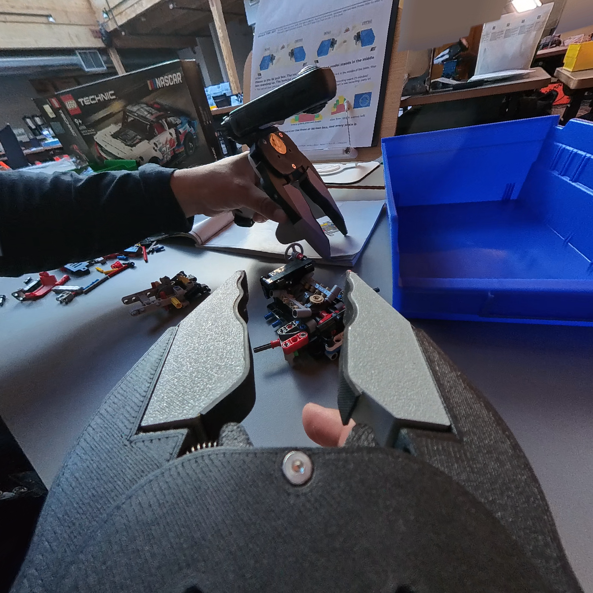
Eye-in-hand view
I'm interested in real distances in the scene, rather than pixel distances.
Between point (101, 151) and point (478, 99), the distance is 1.665 meters.
Between point (109, 359) and point (170, 199), the distance is 0.194 meters.
The 3D distance between point (189, 96) and point (386, 265) comes to 0.618 meters.
